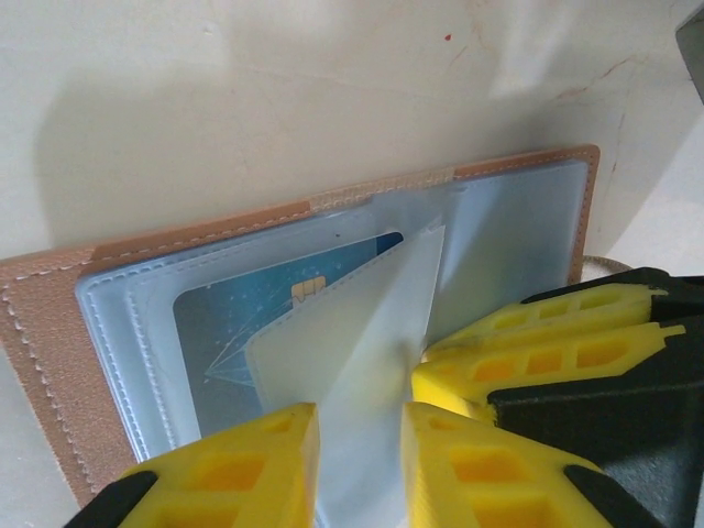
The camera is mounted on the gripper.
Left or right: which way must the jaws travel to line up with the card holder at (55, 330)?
Left
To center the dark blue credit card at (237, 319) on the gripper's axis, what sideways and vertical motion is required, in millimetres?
Left: 26 millimetres and up: 21 millimetres
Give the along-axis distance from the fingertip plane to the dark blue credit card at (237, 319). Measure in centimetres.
0.9 centimetres
